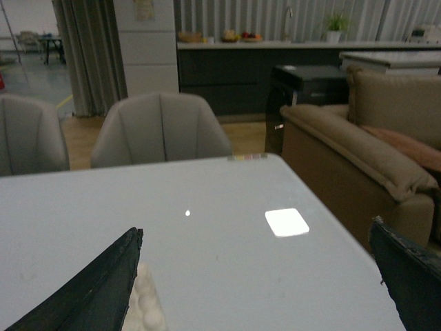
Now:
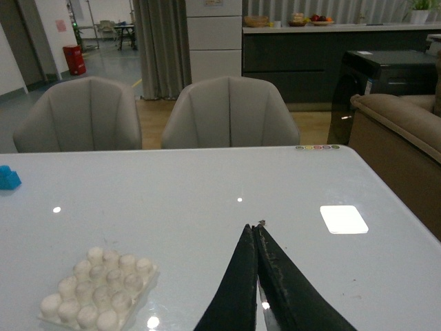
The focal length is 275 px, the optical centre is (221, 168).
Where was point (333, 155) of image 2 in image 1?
[263, 164]
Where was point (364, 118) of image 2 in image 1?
[293, 127]
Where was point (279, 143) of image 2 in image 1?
[213, 156]
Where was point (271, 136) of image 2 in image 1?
[205, 149]
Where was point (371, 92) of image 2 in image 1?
[297, 103]
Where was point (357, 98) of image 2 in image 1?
[286, 109]
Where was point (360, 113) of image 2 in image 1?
[289, 122]
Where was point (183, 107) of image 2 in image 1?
[113, 124]
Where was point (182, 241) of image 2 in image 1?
hidden
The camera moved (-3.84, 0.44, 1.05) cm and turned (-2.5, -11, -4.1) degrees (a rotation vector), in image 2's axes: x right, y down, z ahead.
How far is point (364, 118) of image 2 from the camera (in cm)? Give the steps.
Match in image 1: (293, 127)
Lens distortion: small
Without the rotation = (293, 127) rotated by (2.5, 11, 4.1) degrees = (357, 119)
Disparity in x = 357 - 364 = -7 px, too small to triangulate
Depth by eye ~ 159.9 cm
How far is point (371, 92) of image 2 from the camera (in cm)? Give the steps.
Match in image 1: (297, 103)
Lens distortion: small
Without the rotation = (297, 103) rotated by (2.5, 11, 4.1) degrees = (365, 93)
Disparity in x = 365 - 371 = -6 px, too small to triangulate
Depth by eye ~ 171.5 cm
